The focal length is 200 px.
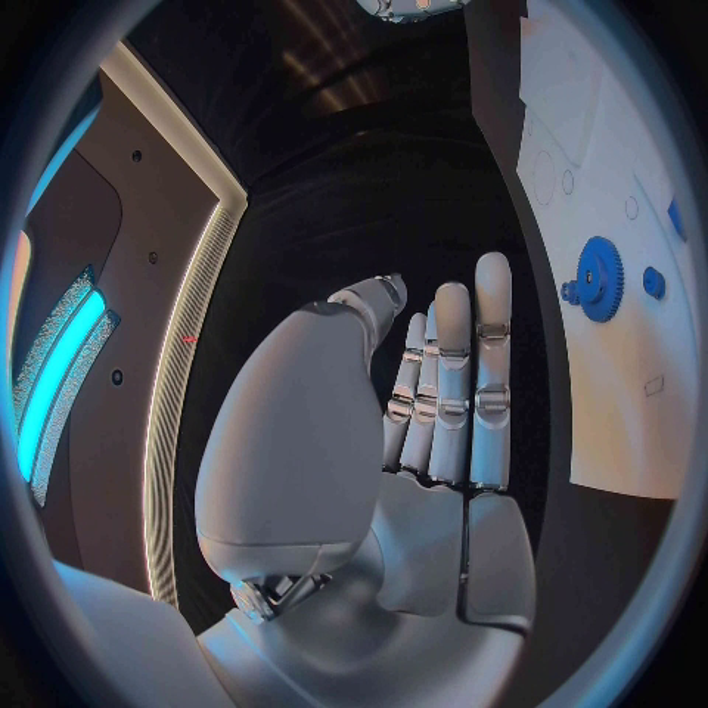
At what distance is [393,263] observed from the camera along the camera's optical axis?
2.367 ft

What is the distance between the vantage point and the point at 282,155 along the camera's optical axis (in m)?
1.209

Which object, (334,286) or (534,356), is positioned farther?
(334,286)

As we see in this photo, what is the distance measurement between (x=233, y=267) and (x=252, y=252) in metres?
0.191

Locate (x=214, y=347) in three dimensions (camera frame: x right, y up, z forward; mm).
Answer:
(-860, 34, 1028)

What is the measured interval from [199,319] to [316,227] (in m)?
0.965

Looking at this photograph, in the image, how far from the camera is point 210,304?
1181mm

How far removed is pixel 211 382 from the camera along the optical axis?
3.166ft

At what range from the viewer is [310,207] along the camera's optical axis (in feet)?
3.313

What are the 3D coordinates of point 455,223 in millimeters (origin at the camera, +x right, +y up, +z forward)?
(383, 411, 667)

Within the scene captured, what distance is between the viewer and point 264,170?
51.85 inches

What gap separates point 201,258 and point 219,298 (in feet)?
1.175

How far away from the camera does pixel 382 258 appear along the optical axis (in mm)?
744

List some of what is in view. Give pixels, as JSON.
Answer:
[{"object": "blue gear", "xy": [599, 276]}]

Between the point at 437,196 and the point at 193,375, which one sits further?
the point at 193,375

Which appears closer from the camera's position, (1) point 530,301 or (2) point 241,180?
(1) point 530,301

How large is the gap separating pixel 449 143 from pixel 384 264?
73.3cm

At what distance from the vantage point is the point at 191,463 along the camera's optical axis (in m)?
0.897
